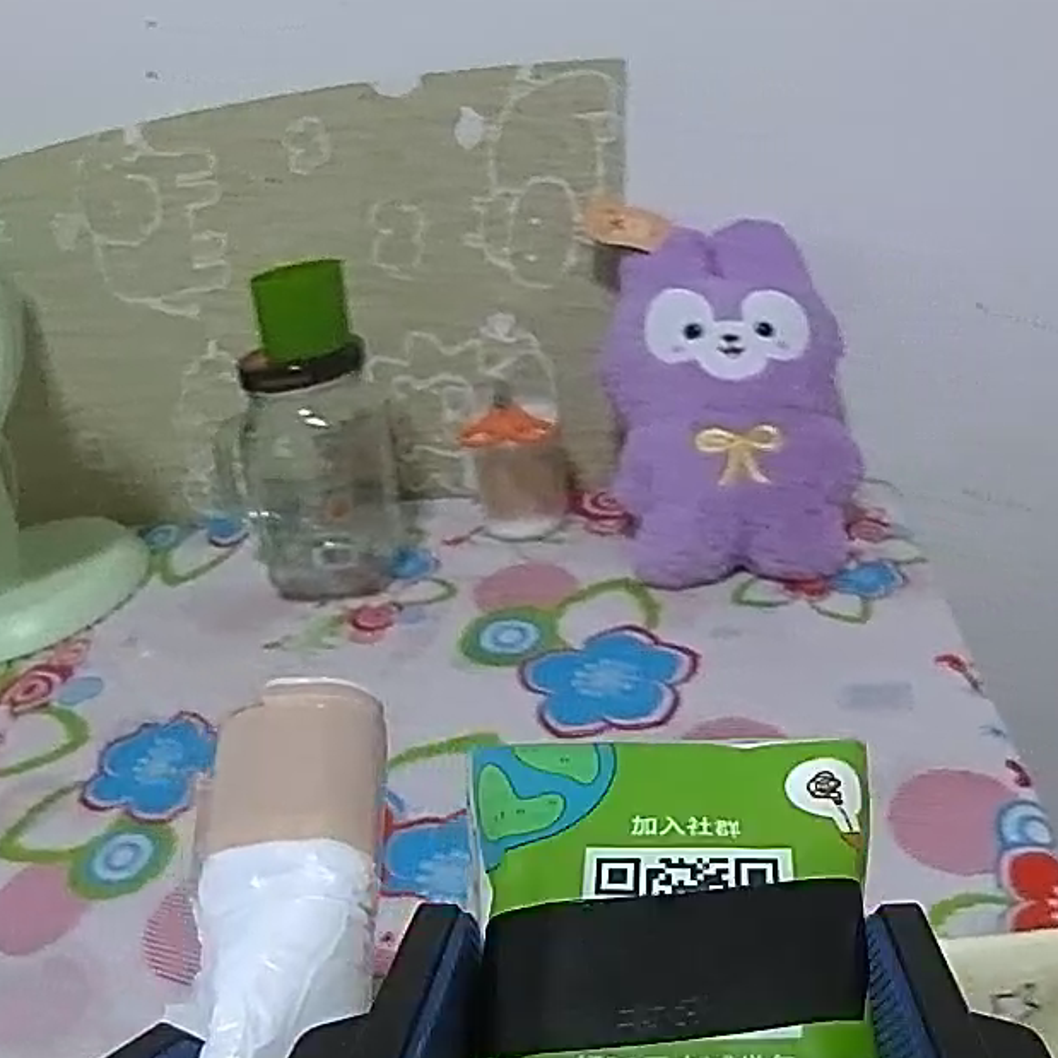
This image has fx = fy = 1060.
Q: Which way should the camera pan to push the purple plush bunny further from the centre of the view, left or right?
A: left
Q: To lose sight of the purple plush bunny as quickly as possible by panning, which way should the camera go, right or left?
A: left
